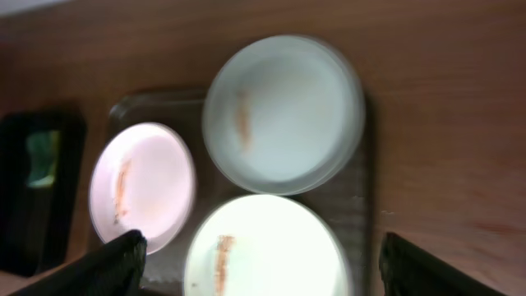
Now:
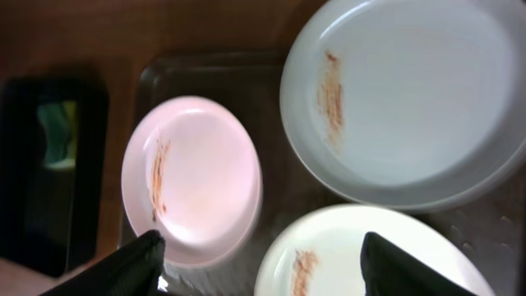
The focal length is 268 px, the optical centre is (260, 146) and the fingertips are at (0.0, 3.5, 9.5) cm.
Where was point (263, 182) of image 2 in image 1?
[197, 185]
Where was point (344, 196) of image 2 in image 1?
[250, 190]
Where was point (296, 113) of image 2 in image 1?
[216, 132]
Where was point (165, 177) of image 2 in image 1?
[127, 187]
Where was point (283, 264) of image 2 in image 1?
[208, 246]
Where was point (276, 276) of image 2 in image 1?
[202, 256]
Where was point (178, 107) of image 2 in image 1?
[139, 131]
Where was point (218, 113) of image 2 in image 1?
[167, 135]
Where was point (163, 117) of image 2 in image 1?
[126, 139]
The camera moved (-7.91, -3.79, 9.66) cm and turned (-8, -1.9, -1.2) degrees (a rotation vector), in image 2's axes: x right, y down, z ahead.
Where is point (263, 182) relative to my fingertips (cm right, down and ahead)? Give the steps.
Match in image 1: (197, 185)
Lens distortion: small
Without the rotation = (197, 185) rotated by (8, 1.9, 1.2) degrees = (207, 146)
Shift in x = 207 - 263 = -56 px
Pixels from centre = 207 - 260 = -53 px
Depth = (focal length × move right - pixels from centre × move ahead) / shift = (268 × (-7.91) - (-53) × 9.66) / (-56) = (-2119.88 - (-511.98)) / (-56) = -1607.9 / (-56) = 28.7 cm
Right of the camera = (x - centre x) × depth / focal length = (263 - 260) × 28.7 / 268 = 0.3 cm
Down from the camera = (y - centre y) × depth / focal length = (182 - 146) × 28.7 / 268 = 3.9 cm
Offset = (right, down, depth) - fingertips = (0.3, 3.9, 28.7) - (0.0, 3.5, 9.5) = (0.3, 0.4, 19.2) cm
Between the fingers? no
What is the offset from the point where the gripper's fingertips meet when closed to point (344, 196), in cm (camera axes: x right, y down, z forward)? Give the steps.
Match in image 1: (250, 190)
Lens distortion: small
Without the rotation = (250, 190) rotated by (8, 1.9, 1.2) degrees = (258, 152)
Shift in x = 258 - 344 = -86 px
Pixels from centre = 258 - 260 = -2 px
Depth = (focal length × move right - pixels from centre × move ahead) / shift = (268 × (-7.91) - (-2) × 9.66) / (-86) = (-2119.88 - (-19.32)) / (-86) = -2100.56 / (-86) = 24.4 cm
Right of the camera = (x - centre x) × depth / focal length = (344 - 260) × 24.4 / 268 = 7.6 cm
Down from the camera = (y - centre y) × depth / focal length = (196 - 146) × 24.4 / 268 = 4.6 cm
Offset = (right, down, depth) - fingertips = (7.6, 4.6, 24.4) - (0.0, 3.5, 9.5) = (7.6, 1.1, 14.9) cm
Between the fingers? no
